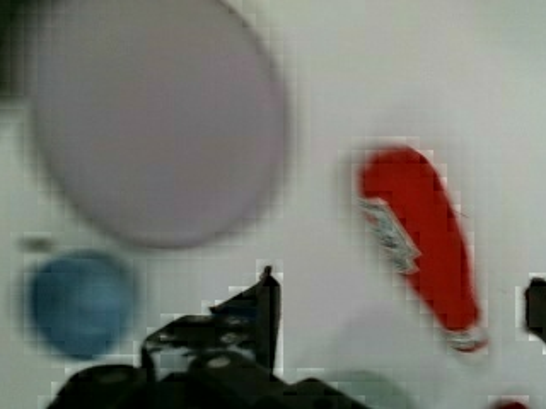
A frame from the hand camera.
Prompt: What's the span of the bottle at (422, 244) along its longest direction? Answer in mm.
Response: 190 millimeters

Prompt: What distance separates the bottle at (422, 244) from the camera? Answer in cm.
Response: 43.7 centimeters

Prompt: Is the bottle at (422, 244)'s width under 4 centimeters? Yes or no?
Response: No

